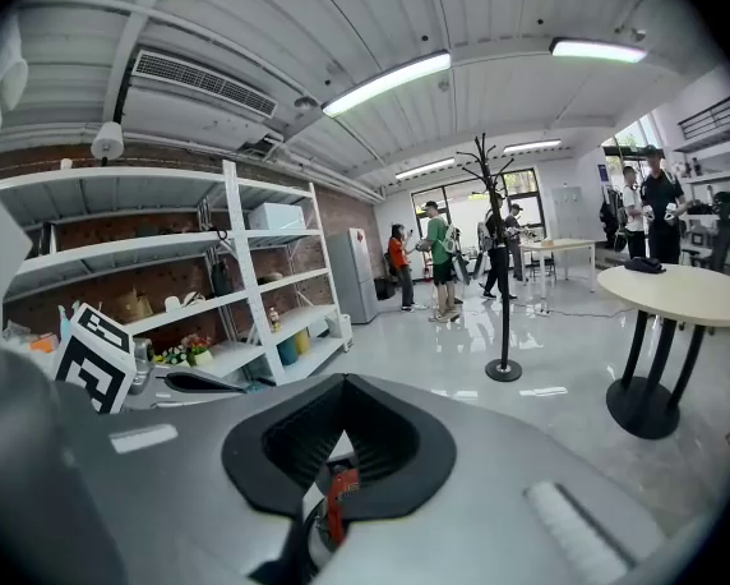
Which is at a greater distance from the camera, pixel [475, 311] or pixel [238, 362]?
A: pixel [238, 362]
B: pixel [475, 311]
B

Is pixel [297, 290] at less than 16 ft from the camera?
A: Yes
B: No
A

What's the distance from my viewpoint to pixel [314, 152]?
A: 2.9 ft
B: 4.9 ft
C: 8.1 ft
C

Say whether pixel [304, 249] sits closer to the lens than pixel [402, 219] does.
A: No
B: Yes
B

